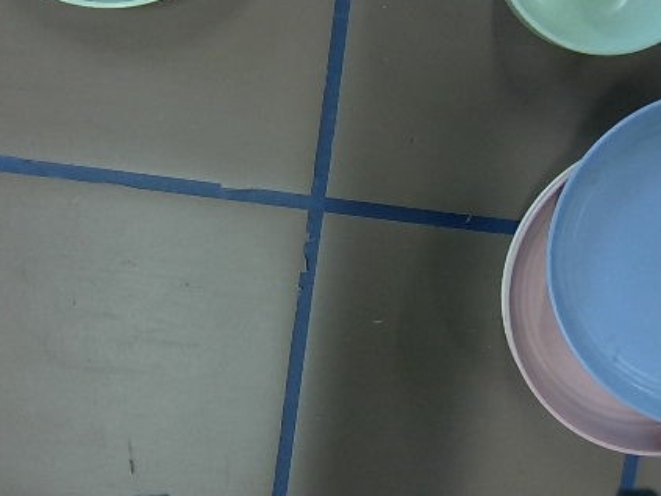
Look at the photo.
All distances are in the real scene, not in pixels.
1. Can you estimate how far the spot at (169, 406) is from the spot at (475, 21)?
It's about 329 mm.
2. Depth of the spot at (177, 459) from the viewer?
It's about 514 mm away.
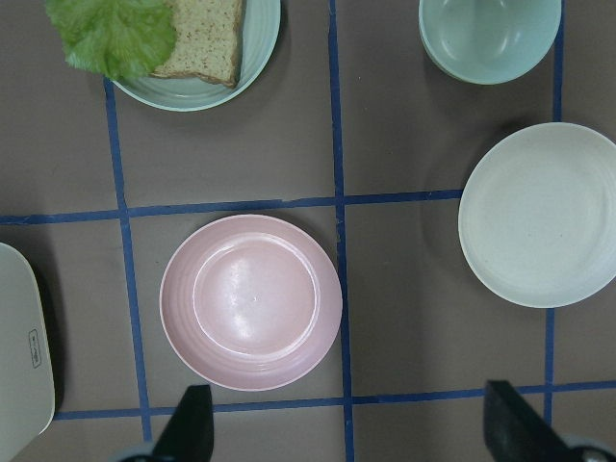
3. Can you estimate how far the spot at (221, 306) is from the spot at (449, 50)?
It's about 376 mm.
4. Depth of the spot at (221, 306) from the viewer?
It's about 525 mm away.
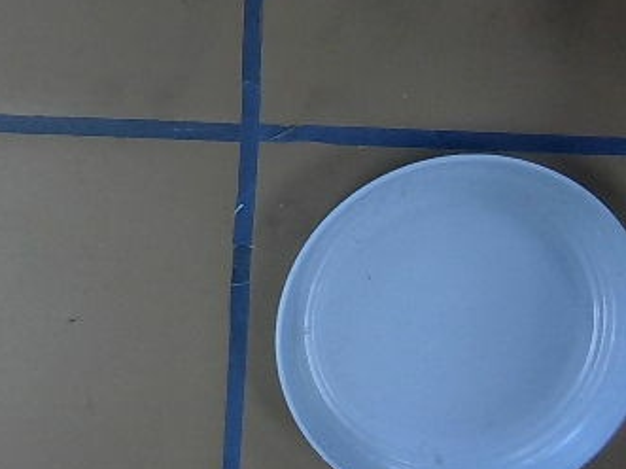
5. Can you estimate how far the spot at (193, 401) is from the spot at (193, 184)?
It's about 126 mm.
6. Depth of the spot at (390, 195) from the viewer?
It's about 472 mm away.
